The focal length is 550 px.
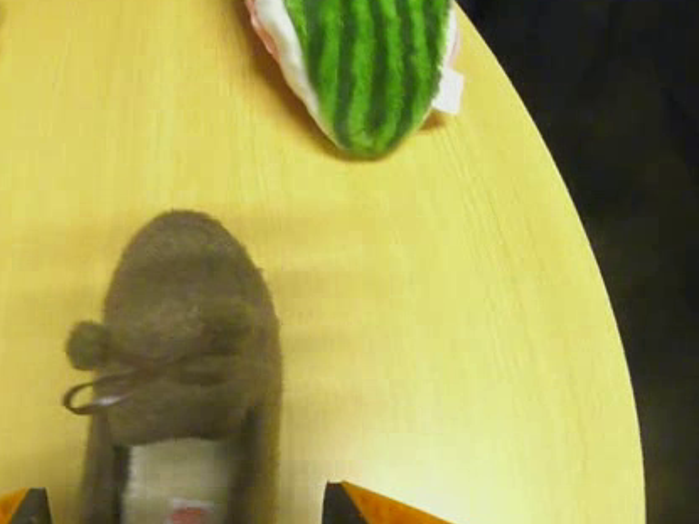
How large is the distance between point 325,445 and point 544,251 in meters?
0.191

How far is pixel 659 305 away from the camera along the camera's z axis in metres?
0.666

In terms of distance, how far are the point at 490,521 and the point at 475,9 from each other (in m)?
0.970

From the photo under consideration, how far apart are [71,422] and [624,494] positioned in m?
0.310

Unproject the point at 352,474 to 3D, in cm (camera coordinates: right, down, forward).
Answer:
(0.7, 11.8, 25.4)

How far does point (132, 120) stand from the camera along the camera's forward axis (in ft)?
1.209

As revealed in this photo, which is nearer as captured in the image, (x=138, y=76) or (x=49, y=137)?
(x=49, y=137)

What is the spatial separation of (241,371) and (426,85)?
23.0 centimetres

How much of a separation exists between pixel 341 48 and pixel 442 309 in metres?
0.181

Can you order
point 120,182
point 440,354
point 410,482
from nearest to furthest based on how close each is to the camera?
point 410,482 < point 440,354 < point 120,182

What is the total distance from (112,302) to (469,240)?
0.213m

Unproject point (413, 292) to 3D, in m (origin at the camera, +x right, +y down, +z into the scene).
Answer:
(0.037, 0.019, 0.313)

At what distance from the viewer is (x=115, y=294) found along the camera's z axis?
234 mm

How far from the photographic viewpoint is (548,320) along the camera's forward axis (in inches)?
12.32

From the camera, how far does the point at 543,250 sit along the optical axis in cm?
33.9

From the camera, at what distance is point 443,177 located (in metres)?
0.362

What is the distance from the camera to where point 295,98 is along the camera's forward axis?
0.393 metres

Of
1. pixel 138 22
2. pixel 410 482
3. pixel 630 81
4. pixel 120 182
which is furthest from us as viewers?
pixel 630 81

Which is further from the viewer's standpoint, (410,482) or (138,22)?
(138,22)

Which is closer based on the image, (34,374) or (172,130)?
(34,374)

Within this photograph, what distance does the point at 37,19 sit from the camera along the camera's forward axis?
445 mm

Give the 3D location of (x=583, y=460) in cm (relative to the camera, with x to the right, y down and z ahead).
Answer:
(13.7, 11.9, 26.9)

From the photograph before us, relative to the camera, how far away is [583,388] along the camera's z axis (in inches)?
11.50
